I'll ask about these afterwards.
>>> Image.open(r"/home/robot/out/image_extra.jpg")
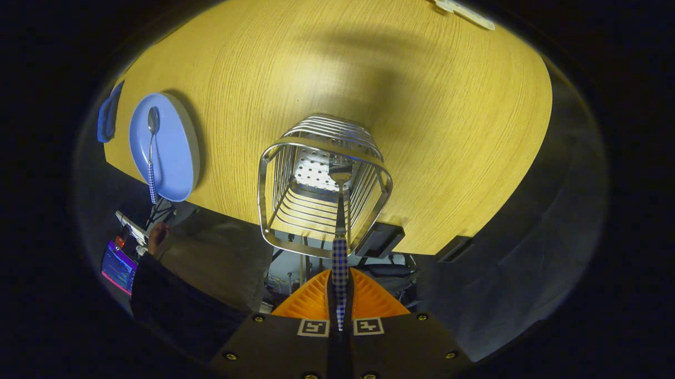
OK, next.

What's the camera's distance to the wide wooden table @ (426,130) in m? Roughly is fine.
0.17 m

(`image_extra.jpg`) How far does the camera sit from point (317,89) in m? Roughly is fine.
0.15 m

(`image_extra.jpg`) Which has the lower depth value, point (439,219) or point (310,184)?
Point (310,184)

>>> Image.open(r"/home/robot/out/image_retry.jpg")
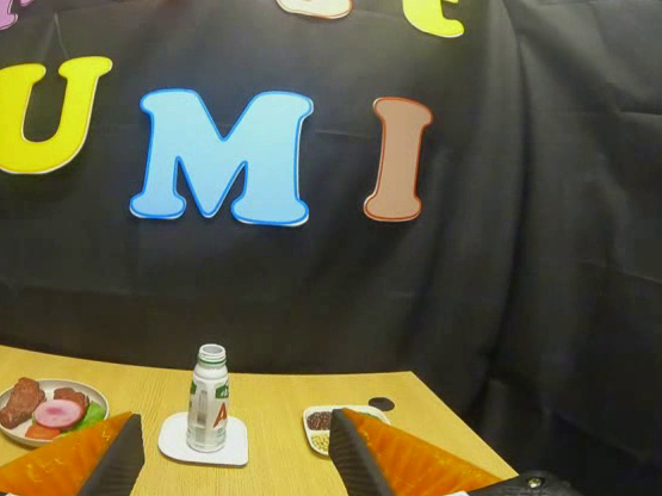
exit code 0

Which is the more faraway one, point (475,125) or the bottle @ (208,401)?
Point (475,125)

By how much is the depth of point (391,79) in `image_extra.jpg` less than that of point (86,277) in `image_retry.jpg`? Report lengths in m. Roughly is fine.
0.57 m

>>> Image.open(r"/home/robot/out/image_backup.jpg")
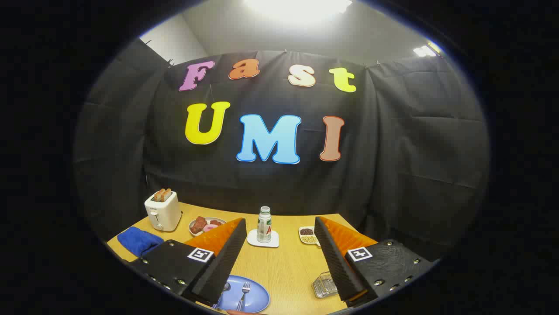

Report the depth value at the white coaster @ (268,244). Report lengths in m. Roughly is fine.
0.53 m

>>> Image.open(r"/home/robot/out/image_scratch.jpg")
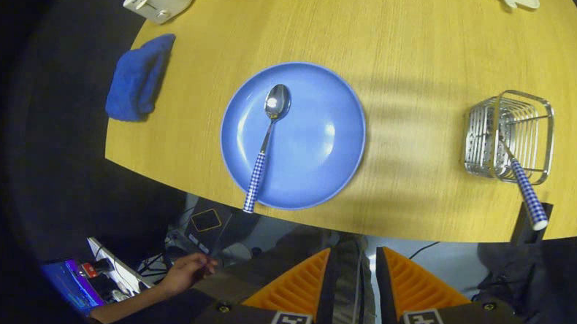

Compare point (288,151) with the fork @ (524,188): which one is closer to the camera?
The fork @ (524,188)

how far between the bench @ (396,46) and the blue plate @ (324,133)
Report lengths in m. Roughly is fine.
0.18 m

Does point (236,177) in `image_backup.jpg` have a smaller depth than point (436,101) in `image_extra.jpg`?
No

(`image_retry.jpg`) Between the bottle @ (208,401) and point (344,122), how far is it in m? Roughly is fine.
0.67 m

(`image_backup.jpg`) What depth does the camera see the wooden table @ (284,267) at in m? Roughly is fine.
0.38 m

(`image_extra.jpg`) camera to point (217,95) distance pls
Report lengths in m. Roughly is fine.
0.15 m

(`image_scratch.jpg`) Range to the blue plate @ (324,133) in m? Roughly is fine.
0.31 m

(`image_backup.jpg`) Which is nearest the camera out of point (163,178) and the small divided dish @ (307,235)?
The small divided dish @ (307,235)

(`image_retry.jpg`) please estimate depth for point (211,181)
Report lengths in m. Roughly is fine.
0.75 m

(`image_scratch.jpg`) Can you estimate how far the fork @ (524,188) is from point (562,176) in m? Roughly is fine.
0.22 m

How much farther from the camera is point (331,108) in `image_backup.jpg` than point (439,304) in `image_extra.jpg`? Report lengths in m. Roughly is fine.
0.30 m

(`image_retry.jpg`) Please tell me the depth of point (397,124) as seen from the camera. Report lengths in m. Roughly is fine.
0.84 m

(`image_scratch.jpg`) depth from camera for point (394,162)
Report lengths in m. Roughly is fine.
0.28 m

